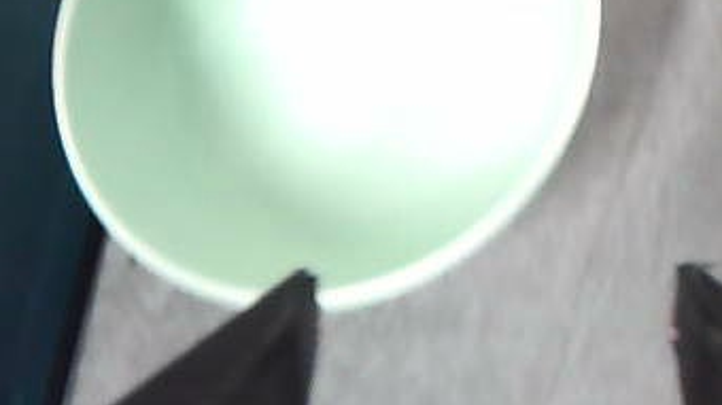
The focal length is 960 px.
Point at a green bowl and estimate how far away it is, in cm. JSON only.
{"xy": [330, 18], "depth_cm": 29.5}
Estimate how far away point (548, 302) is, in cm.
25.6
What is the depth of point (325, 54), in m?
0.292
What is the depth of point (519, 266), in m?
0.260
